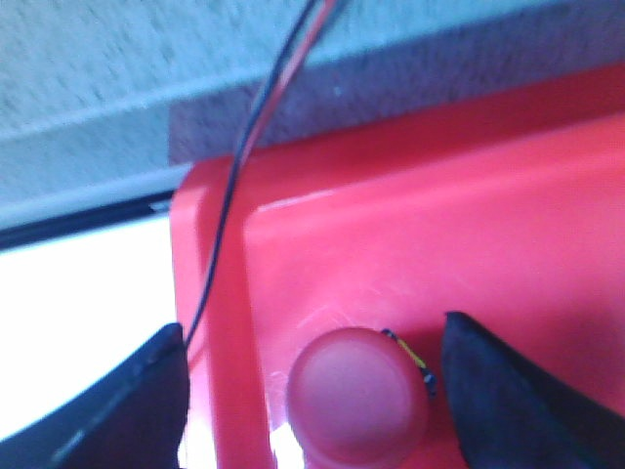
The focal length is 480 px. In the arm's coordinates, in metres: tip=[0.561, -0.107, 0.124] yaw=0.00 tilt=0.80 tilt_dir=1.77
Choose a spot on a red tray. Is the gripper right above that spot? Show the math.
Red tray: at (480, 207)
Spot straight below the gripper: (334, 364)
Error right in the image ≈ 0.056 m
Error up in the image ≈ 0.074 m
Image right, in the arm's axes = (cos(yaw), sin(yaw)) = (cos(0.00), sin(0.00)) = (1.000, 0.000)
Image up, in the arm's axes = (-sin(yaw), cos(yaw)) = (0.000, 1.000)
Move = error right × image right + error up × image up = 0.056 × (1.000, 0.000) + 0.074 × (0.000, 1.000) = (0.056, 0.074) m
Target = tip + move = (0.561, -0.107) + (0.056, 0.074) = (0.617, -0.033) m
Length of the move = √(0.056² + 0.074²) = 0.093 m
Lined up (within 0.02 m)? 0.093 ≥ 0.02, so no
